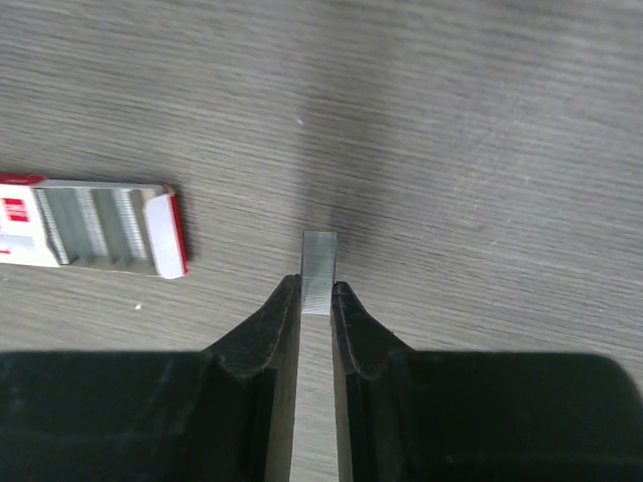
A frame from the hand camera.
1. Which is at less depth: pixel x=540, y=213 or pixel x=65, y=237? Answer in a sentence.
Pretty sure it's pixel x=540, y=213.
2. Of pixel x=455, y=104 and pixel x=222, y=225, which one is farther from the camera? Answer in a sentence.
Pixel x=222, y=225 is farther.
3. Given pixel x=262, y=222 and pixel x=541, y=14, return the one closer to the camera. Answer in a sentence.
Pixel x=541, y=14 is nearer the lens.
